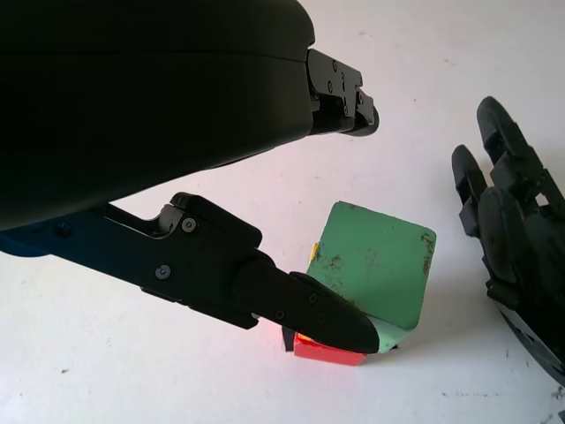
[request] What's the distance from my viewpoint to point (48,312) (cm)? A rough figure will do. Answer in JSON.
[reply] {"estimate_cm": 27}
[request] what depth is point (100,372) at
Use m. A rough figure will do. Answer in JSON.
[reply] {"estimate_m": 0.25}
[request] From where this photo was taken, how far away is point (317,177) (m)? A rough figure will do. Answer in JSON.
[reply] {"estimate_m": 0.33}
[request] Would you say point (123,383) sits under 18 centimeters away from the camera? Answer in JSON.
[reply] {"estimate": false}
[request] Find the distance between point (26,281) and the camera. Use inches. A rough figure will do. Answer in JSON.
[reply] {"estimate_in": 11}
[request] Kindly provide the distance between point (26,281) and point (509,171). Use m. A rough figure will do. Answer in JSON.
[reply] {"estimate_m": 0.39}
